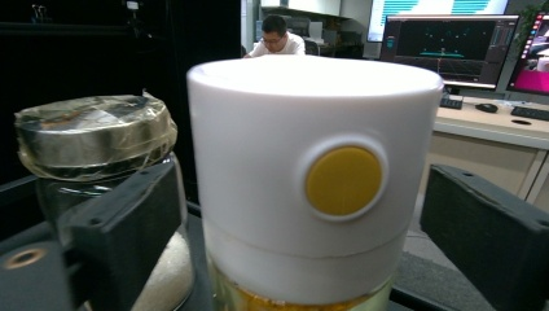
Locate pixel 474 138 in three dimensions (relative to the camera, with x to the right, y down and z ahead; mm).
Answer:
(886, -76, 1235)

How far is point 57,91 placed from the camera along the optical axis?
0.985 m

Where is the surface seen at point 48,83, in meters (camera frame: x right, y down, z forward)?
(-0.780, -0.248, 0.966)

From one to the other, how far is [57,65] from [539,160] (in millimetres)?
1870

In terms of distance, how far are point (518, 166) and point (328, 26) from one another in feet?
14.614

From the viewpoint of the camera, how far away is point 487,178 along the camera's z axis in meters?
1.260

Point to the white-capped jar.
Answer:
(313, 175)

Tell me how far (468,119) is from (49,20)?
1.708 meters

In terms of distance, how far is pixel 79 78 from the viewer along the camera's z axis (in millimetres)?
1037

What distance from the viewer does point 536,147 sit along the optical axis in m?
1.120

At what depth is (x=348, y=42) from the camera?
493.9 cm

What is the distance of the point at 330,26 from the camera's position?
497.9 centimetres

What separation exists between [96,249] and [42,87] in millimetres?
1195

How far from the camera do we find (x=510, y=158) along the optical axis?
3.881 feet

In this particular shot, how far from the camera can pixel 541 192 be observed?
1.160m
